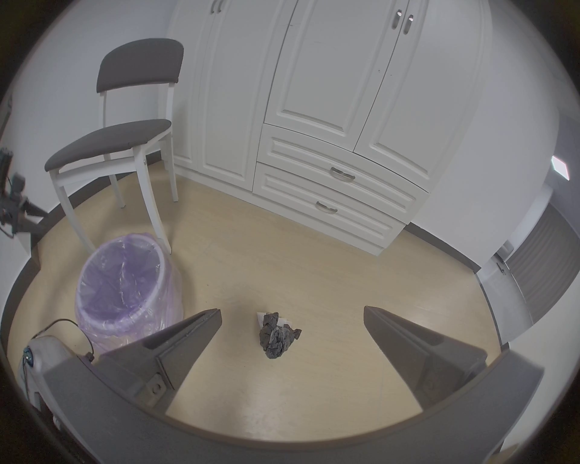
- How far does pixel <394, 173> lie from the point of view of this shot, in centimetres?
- approximately 55.0 cm
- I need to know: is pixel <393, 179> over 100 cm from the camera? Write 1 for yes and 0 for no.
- 0
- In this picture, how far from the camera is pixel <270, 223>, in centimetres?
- approximately 81.2 cm
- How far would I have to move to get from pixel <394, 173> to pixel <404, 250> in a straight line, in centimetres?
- approximately 69.9 cm
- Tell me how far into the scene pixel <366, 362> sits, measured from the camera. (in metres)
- approximately 0.411 m
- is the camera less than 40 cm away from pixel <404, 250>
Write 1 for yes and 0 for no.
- 0
